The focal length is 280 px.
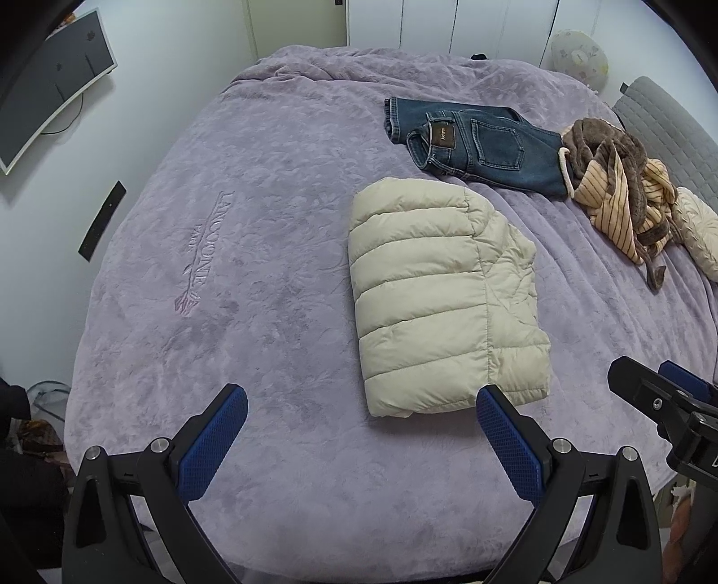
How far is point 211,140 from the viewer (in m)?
0.548

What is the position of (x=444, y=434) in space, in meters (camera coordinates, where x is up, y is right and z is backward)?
(-0.158, 0.103, -0.306)

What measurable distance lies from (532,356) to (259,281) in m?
0.361

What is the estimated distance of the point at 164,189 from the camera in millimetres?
457

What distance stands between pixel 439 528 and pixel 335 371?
0.795 feet

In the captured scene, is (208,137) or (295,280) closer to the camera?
(295,280)

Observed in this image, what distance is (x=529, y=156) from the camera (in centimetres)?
47.9

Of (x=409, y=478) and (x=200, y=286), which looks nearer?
(x=409, y=478)

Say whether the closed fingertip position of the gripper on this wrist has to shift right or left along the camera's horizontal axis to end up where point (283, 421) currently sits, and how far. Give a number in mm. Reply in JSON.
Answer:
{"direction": "left", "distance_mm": 95}

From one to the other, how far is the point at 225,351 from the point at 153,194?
42.5 cm

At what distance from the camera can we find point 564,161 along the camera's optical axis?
45.2cm

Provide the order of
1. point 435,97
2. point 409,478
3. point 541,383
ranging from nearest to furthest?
point 541,383 → point 409,478 → point 435,97

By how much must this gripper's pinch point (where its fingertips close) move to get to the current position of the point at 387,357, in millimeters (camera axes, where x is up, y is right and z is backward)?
(-15, 26, -135)

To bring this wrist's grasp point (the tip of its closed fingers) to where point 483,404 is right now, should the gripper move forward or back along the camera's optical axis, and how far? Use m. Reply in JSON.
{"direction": "back", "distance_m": 0.027}

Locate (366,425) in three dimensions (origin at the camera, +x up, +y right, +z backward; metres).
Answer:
(-0.141, 0.006, -0.307)

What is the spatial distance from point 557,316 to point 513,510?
31.0 centimetres

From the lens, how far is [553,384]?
0.329m

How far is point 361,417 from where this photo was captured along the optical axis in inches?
12.24

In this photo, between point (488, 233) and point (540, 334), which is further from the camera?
point (488, 233)

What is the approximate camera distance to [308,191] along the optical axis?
17.90 inches

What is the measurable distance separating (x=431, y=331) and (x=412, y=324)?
0.063 feet

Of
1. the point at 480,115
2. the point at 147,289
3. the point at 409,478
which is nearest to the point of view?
the point at 409,478

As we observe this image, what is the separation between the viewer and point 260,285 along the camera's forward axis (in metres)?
0.380

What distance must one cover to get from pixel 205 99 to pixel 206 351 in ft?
3.666

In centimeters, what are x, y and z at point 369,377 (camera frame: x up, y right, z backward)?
(-7.4, 0.8, -28.2)

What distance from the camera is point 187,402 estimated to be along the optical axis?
0.311 meters

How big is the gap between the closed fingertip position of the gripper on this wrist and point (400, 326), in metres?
0.144
